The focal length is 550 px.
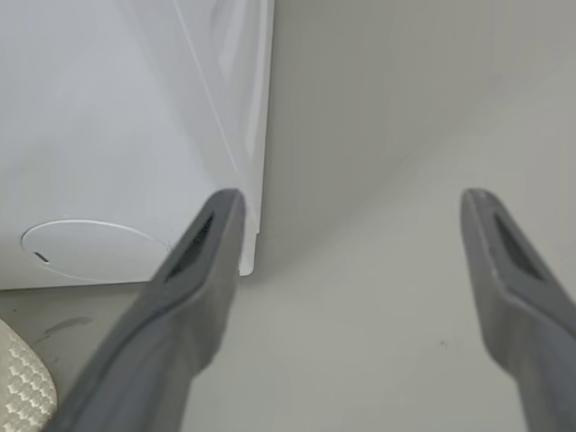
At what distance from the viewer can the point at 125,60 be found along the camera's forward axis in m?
0.283

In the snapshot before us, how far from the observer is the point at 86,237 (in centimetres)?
43.9

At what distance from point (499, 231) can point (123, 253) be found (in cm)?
40.0

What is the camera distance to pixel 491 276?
0.297 feet

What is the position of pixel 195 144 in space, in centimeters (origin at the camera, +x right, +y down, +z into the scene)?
(-5.8, -4.6, 34.9)

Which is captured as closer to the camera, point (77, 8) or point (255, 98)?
point (77, 8)

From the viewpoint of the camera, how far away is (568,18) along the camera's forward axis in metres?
0.652

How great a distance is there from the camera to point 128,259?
0.470 metres

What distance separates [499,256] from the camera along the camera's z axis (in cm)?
9.2

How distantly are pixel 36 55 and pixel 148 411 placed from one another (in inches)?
10.12

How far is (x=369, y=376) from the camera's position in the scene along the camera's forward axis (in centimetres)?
46.5

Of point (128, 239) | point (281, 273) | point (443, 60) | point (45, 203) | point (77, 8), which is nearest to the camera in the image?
point (77, 8)

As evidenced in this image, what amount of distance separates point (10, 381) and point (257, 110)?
320mm

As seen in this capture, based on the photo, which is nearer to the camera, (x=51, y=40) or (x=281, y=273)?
(x=51, y=40)

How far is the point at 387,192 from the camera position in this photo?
0.558m

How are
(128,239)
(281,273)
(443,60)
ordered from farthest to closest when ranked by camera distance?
1. (443,60)
2. (281,273)
3. (128,239)

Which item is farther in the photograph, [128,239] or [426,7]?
[426,7]

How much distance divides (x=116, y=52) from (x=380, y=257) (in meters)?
0.320

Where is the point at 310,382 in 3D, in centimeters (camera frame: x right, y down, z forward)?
(1.9, 13.7, 47.0)

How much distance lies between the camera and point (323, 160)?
0.593m

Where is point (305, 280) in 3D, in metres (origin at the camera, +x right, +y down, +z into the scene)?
(0.016, 0.058, 0.520)

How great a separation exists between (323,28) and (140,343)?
2.251ft

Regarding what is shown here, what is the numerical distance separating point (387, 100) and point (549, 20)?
0.809 feet
